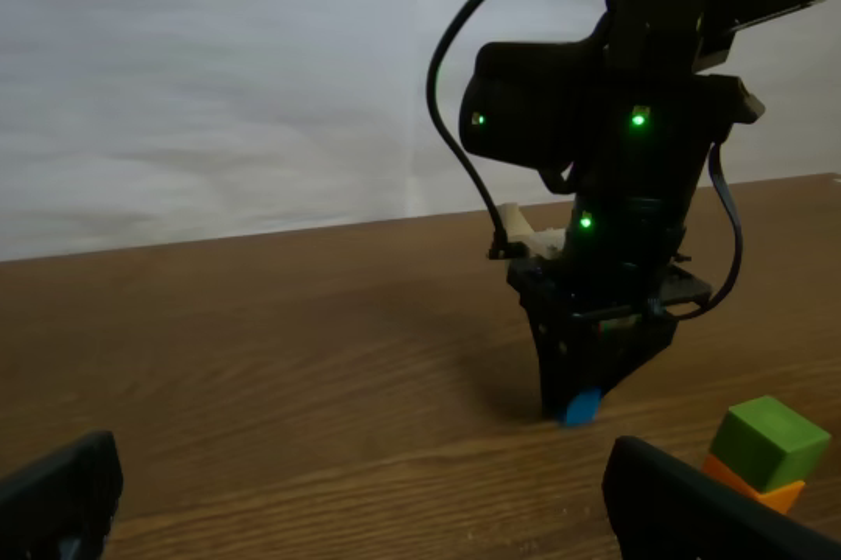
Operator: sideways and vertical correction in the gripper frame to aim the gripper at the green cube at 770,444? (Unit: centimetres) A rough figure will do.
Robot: Shift 19 centimetres to the right and 10 centimetres down.
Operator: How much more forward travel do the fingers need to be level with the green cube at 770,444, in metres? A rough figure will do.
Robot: 0.12 metres ahead.
